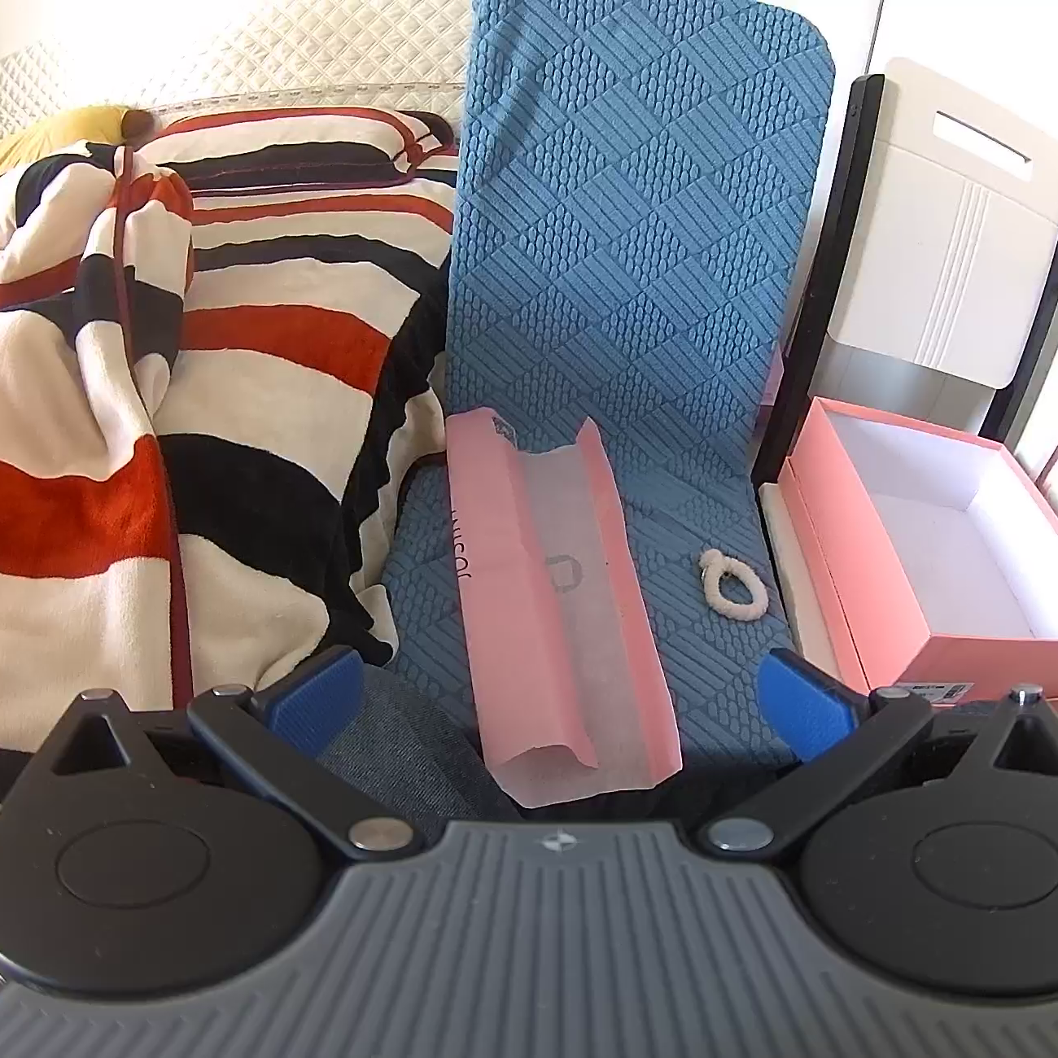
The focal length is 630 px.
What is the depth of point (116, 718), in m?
0.074
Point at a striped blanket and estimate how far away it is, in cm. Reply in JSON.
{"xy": [177, 417], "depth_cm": 40.5}
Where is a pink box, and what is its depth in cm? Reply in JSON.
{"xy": [954, 585], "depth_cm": 65.0}
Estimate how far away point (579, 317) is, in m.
0.647
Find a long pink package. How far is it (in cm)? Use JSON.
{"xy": [570, 688], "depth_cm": 44.7}
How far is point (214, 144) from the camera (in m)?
0.903
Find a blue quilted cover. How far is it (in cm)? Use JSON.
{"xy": [642, 145], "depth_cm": 51.7}
